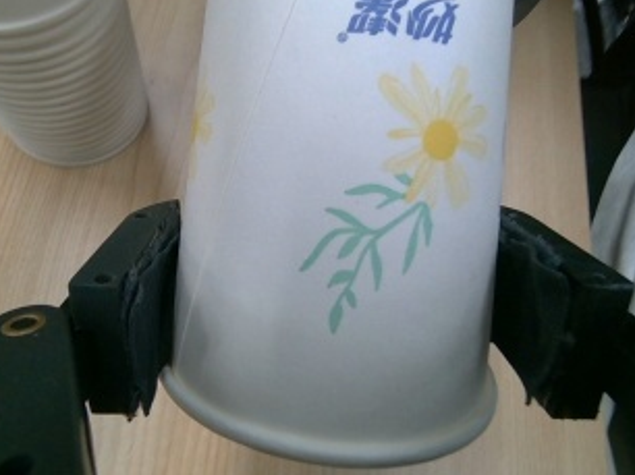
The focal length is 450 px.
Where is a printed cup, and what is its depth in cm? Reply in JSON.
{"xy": [328, 368], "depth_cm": 7.1}
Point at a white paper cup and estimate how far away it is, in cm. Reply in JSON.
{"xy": [32, 36], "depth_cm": 14.2}
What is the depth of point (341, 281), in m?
0.07
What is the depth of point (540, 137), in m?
0.27
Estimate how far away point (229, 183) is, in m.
0.07
